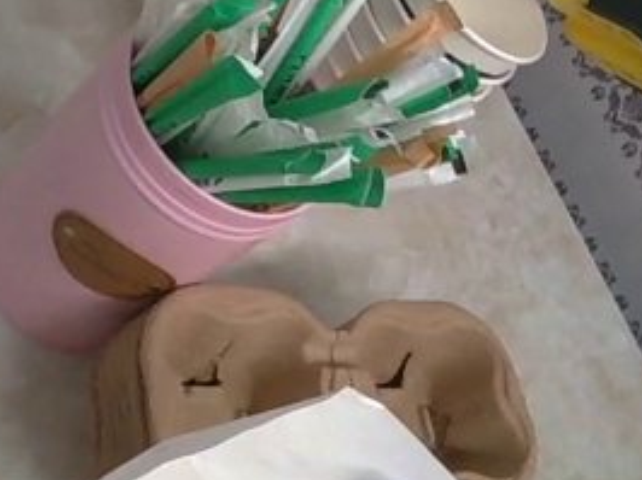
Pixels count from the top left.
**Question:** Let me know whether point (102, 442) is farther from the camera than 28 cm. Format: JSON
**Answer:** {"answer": true}

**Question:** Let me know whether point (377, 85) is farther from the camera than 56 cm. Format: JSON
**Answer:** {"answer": false}

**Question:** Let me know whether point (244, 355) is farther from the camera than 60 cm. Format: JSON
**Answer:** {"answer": false}

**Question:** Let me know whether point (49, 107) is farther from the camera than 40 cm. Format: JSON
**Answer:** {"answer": true}

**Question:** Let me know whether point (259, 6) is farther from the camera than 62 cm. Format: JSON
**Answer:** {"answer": false}

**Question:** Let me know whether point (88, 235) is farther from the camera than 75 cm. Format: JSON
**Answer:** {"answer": false}

